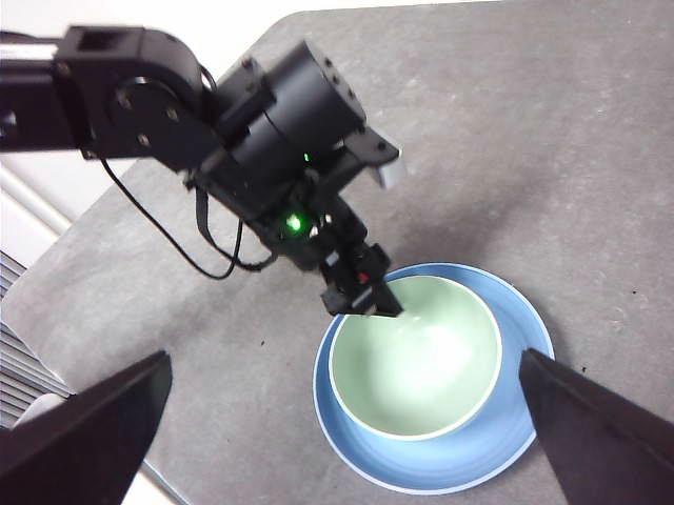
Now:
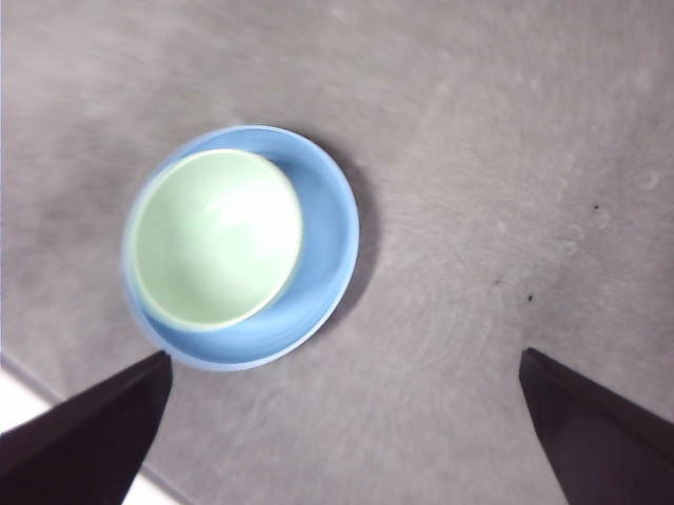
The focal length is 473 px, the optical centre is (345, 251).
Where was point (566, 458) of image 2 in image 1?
on the gripper
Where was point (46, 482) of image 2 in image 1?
on the gripper
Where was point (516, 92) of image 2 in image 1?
[553, 210]
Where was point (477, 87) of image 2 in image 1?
[520, 209]
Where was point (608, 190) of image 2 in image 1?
[643, 278]
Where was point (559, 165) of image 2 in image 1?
[597, 261]
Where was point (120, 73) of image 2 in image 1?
hidden
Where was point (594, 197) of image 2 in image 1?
[631, 284]
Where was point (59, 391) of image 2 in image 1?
[155, 460]
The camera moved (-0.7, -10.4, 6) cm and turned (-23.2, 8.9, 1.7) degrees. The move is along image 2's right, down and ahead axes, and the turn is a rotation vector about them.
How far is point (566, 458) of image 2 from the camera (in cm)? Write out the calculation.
Match in image 1: it moves with the camera, so can't triangulate
Estimated depth: about 10.1 cm
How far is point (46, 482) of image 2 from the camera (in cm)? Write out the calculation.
Match in image 1: it moves with the camera, so can't triangulate
Estimated depth: about 7.9 cm
